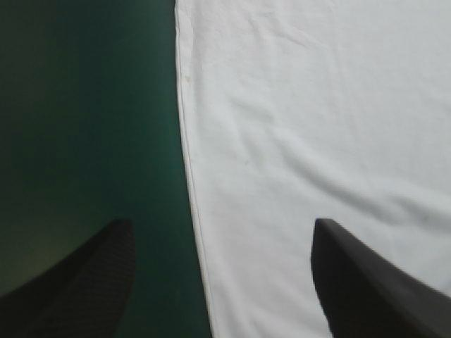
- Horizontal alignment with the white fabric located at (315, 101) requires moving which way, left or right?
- right
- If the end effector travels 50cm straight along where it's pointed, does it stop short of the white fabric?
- no
